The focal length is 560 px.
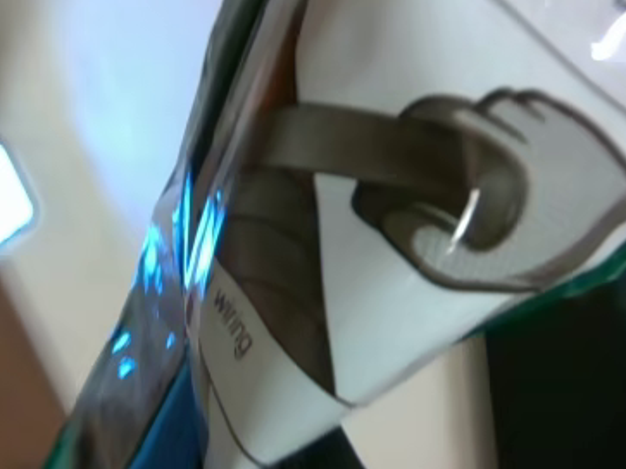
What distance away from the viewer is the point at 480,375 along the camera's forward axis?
47.4 centimetres

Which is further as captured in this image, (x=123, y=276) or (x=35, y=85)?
(x=123, y=276)

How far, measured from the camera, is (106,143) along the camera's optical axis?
0.392m

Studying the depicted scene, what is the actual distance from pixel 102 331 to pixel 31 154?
0.572ft

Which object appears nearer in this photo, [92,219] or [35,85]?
[35,85]

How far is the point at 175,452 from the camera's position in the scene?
0.064 meters

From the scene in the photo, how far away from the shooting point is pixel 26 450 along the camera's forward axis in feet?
1.554

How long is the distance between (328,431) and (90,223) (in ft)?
1.320

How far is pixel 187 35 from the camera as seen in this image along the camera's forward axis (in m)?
0.349

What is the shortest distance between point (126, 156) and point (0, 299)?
18.7cm

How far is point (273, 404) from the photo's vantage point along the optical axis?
2.59 inches

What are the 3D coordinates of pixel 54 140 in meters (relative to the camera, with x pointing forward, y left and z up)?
(0.394, 0.193, 0.070)

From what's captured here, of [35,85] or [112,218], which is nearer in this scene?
[35,85]

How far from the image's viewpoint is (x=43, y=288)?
46.9cm

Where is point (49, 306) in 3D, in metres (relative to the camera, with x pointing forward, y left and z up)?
(0.478, 0.236, -0.065)

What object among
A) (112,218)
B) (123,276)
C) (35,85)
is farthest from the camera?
(123,276)

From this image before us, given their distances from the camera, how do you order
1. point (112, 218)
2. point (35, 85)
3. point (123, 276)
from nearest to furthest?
point (35, 85) < point (112, 218) < point (123, 276)

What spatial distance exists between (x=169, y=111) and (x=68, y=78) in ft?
0.250

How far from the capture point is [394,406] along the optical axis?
0.494m

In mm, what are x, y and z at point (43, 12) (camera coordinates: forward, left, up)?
(346, 180, 149)

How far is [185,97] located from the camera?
36.9cm

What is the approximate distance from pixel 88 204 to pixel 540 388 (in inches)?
15.21

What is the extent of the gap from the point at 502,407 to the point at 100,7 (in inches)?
17.14
